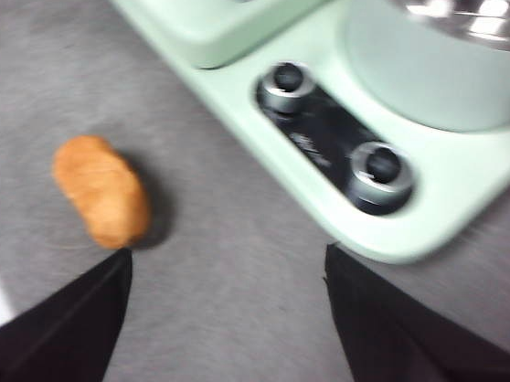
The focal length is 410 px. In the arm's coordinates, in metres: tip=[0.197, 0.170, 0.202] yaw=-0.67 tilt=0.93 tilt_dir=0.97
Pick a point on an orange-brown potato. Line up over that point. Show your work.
Orange-brown potato: pixel (95, 178)
Spot straight below the gripper: (249, 347)
Offset right in the image ≈ -0.105 m
Offset up in the image ≈ 0.103 m
Image right, in the arm's axes = (cos(yaw), sin(yaw)) = (cos(-0.67), sin(-0.67)) = (0.784, -0.621)
Image up, in the arm's axes = (-sin(yaw), cos(yaw)) = (0.621, 0.784)
Move = offset right × image right + offset up × image up = -0.105 × (0.784, -0.621) + 0.103 × (0.621, 0.784) = (-0.018, 0.146) m
Target = tip + move = (0.197, 0.170) + (-0.018, 0.146) = (0.179, 0.316) m
Distance to move = √((-0.018)² + 0.146²) = 0.147 m
Already lined up (within 0.02 m)? 0.147 ≥ 0.02, so no
